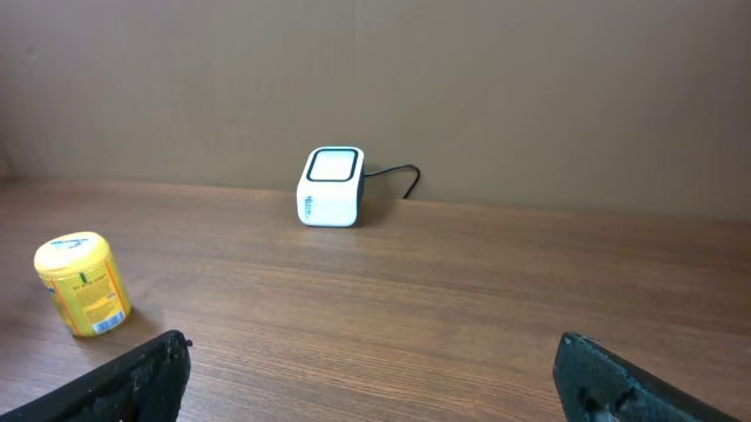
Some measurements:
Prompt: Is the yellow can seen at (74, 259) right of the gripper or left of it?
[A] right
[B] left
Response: [B] left

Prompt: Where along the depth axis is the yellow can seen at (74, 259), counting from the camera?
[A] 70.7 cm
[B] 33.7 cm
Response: [B] 33.7 cm

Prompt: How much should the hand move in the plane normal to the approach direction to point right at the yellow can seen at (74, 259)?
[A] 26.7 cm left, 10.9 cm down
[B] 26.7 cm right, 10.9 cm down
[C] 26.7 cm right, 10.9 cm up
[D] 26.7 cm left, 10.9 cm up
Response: [A] 26.7 cm left, 10.9 cm down

